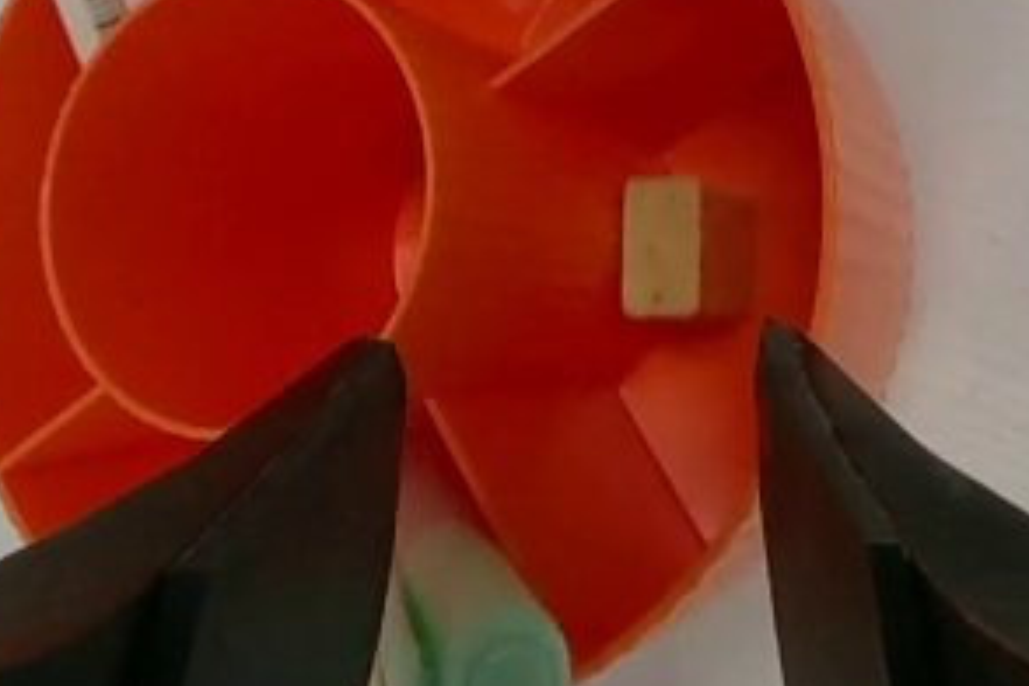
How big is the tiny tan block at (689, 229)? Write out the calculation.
Physical size ≈ 2.2 cm
Edge pixels: (689, 180), (689, 320)
Size in the image = 320 - 180 = 140 px
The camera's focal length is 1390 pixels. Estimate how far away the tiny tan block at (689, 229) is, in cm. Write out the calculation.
Depth = focal length * physical size / size in the image = 1390 * 2.2 / 140 = 21.8 cm
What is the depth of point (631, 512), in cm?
21.9
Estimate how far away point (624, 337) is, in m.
0.235
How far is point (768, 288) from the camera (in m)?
0.241
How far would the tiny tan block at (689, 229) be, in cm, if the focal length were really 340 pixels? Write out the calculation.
Depth = focal length * physical size / size in the image = 340 * 2.2 / 140 = 5.3 cm
